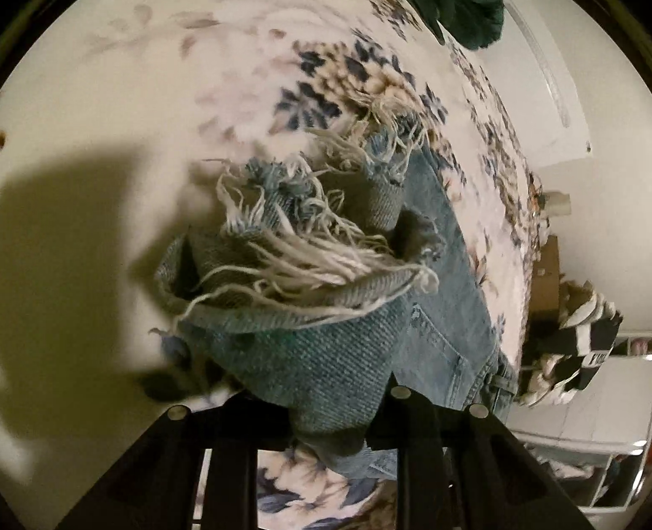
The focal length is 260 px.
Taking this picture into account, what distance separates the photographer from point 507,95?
2.837 ft

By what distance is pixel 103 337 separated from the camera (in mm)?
86

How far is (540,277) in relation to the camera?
1.268 meters

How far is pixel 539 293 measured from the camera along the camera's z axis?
1.291m

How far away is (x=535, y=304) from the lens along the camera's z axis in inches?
53.19
